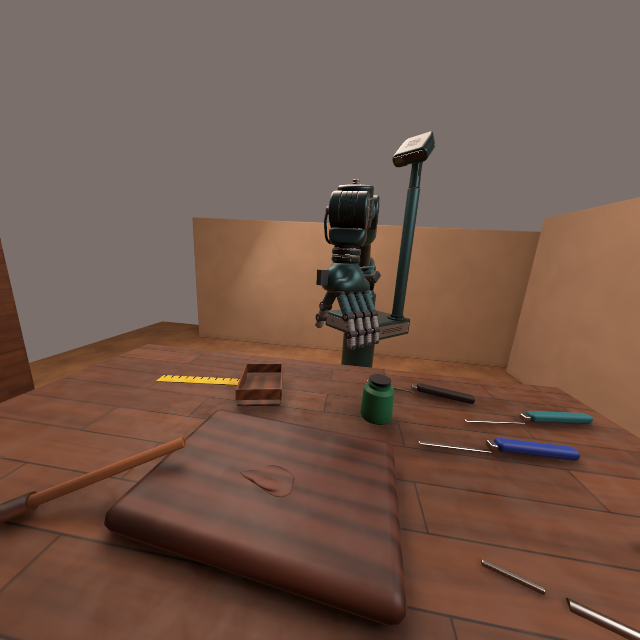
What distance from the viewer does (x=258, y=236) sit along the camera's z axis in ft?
9.363

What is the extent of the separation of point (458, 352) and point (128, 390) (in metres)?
3.026

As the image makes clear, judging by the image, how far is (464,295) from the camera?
2.704 metres

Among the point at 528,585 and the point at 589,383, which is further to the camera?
the point at 589,383

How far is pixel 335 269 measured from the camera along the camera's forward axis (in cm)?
50.2

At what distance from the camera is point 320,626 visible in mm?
242

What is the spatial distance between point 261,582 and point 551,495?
1.471ft

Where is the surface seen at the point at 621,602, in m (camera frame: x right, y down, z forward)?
(0.326, 0.306, 0.272)

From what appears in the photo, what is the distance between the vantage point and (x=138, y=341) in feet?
9.735

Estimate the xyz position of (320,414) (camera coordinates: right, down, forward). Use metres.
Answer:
(0.001, 0.215, 0.572)

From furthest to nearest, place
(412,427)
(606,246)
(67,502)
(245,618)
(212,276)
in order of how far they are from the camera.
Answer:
(212,276) → (606,246) → (412,427) → (67,502) → (245,618)

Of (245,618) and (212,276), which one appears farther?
(212,276)

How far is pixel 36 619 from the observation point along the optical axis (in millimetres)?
235

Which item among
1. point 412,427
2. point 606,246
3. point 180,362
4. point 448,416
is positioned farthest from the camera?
point 606,246

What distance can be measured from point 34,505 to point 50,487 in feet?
0.169

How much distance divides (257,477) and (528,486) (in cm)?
43.7

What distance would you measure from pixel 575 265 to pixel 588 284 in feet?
0.681

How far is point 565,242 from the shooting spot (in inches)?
81.83

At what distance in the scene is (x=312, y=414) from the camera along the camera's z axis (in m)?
0.570

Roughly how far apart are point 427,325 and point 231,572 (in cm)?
287.7

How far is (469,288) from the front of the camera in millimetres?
2682

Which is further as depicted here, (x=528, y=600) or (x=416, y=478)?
(x=416, y=478)

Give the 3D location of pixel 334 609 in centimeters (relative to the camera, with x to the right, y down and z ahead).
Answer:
(1.5, 29.2, 25.4)
